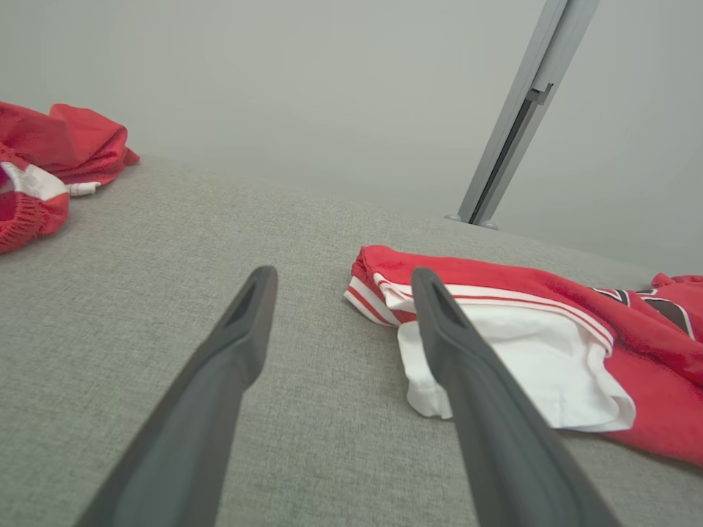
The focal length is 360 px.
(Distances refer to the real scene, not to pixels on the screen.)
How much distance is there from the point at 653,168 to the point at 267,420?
77.9 cm

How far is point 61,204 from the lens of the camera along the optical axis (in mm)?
248

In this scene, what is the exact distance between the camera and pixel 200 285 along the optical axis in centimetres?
23.2

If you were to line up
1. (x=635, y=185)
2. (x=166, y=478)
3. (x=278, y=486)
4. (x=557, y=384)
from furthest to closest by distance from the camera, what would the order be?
(x=635, y=185) > (x=557, y=384) > (x=278, y=486) > (x=166, y=478)

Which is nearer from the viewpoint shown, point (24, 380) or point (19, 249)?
point (24, 380)

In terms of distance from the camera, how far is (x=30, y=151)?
0.847ft

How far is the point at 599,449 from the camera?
0.615 ft

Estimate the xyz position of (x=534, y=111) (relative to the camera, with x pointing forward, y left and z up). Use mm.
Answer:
(596, -312, 260)

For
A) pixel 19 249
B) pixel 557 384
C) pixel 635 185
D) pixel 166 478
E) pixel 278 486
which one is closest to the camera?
pixel 166 478

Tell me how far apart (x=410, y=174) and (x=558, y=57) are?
0.974 ft

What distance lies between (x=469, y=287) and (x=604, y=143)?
1.905 feet

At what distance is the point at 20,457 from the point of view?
0.463ft

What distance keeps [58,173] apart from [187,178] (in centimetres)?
10.6

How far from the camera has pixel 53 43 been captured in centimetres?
59.4

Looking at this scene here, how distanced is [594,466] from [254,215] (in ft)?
0.963

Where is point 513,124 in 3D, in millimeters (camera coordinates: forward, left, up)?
(629, -291, 251)

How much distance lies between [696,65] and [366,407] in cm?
74.4

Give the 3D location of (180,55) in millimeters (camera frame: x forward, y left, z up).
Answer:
(588, 288, 351)

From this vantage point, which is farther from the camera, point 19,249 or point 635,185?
point 635,185

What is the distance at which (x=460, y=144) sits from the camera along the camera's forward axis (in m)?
0.632

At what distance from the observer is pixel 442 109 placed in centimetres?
60.0

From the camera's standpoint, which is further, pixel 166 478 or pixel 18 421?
pixel 18 421

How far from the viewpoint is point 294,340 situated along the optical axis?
21.0 cm
